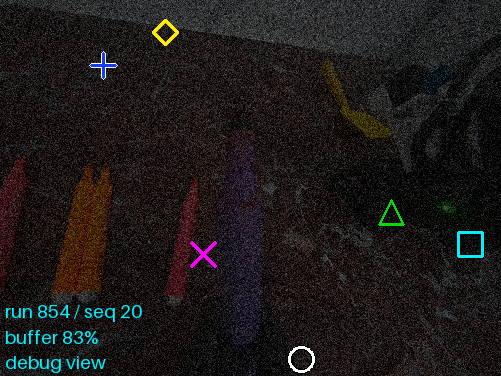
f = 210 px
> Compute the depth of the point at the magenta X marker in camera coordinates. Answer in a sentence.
The camera is separated from the point at the magenta X marker by 20.7 centimetres.
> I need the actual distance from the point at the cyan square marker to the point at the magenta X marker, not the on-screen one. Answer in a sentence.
The distance of the point at the cyan square marker from the point at the magenta X marker is about 23.2 centimetres.
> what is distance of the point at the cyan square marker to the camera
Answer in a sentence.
The point at the cyan square marker appears at a camera distance of 18.6 centimetres.
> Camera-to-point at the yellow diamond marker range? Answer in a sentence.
The distance between the lens and the point at the yellow diamond marker is 39.2 centimetres.
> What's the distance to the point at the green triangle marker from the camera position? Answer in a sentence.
The camera depth at the point at the green triangle marker is 21.4 centimetres.
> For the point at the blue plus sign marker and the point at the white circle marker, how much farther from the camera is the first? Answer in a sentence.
The depth of the point at the blue plus sign marker exceeds that of the point at the white circle marker by 11.3 centimetres.
